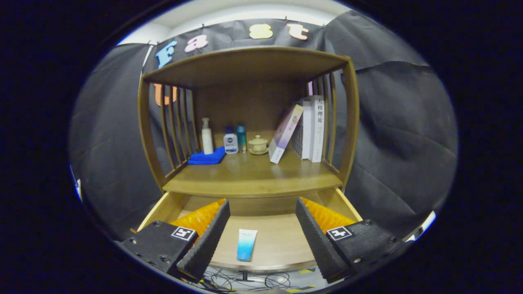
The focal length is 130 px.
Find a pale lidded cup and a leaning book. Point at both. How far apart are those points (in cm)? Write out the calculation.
Pale lidded cup: at (258, 144), depth: about 54.2 cm
Leaning book: at (285, 132), depth: about 43.3 cm
Offset in the image plane: about 10.4 cm
Depth offset = 54.2 - 43.3 = 10.9 cm
Total distance = sqrt(offset in the image plane^2 + depth offset^2) = sqrt(10.4^2 + 10.9^2) = 15.1 cm
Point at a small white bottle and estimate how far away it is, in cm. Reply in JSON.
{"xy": [231, 141], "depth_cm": 57.2}
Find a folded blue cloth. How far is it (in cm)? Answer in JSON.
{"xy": [208, 157], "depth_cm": 49.3}
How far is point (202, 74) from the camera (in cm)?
33.0
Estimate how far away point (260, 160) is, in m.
0.515
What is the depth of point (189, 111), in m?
0.513
